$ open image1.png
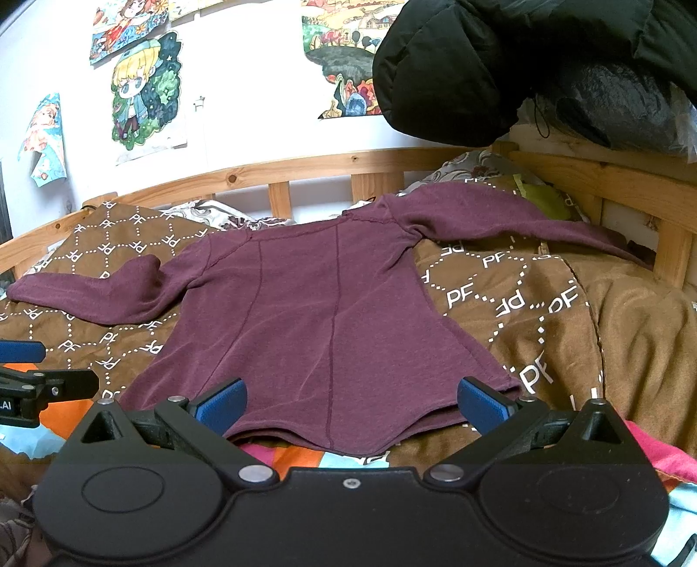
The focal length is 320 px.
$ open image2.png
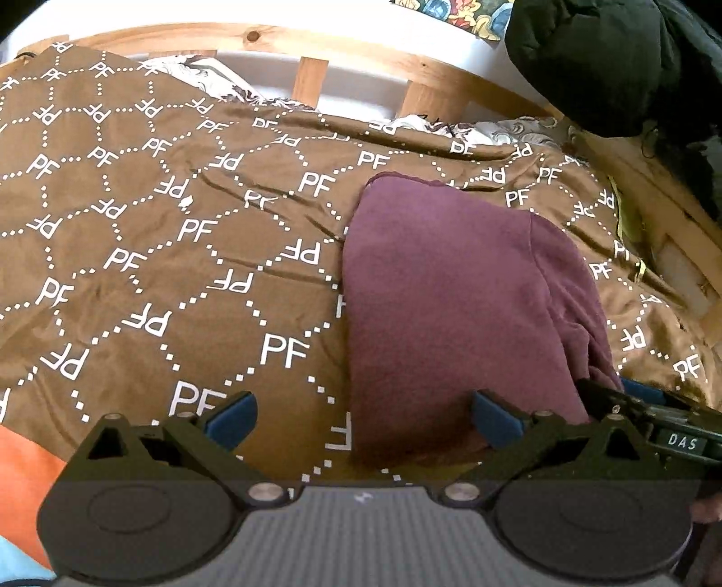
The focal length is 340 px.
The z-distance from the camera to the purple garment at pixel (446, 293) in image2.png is 22.0 cm.
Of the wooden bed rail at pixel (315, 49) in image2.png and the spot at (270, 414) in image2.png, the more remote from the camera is the wooden bed rail at pixel (315, 49) in image2.png.
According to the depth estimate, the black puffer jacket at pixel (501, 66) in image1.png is 32.9 cm from the camera.
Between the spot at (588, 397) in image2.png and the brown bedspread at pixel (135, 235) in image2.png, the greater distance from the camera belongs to the brown bedspread at pixel (135, 235) in image2.png.
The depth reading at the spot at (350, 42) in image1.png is 59.6 cm.
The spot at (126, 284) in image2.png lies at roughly 20.6 cm from the camera.
